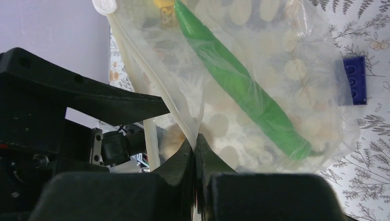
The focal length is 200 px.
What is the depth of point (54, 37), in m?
0.618
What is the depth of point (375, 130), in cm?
26.4
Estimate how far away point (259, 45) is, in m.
0.315
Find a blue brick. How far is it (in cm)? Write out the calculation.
Pixel: (355, 81)
Edge pixels: (353, 57), (356, 104)
Span in the image = sqrt((356 - 353)^2 + (104 - 57)^2) = 47 px
Physical span: about 6.5 cm
Distance from the camera = focal length * physical span / span in the image = 200 * 6.5 / 47 = 27.7 cm
